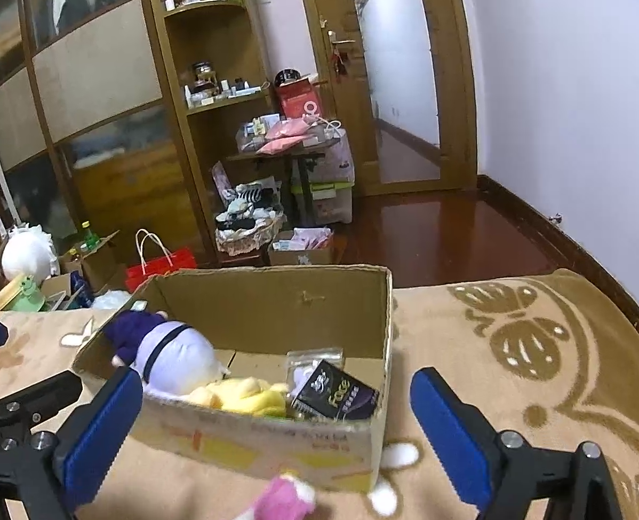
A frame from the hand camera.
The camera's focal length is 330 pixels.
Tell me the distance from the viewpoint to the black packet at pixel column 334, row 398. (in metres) 0.244 m
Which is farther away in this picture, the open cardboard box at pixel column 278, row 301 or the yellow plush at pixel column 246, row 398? the open cardboard box
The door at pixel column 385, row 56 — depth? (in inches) 62.5 in
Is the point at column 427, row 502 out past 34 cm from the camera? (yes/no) no
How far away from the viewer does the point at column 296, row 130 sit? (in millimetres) 1056 mm
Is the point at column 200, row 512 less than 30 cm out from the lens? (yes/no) yes
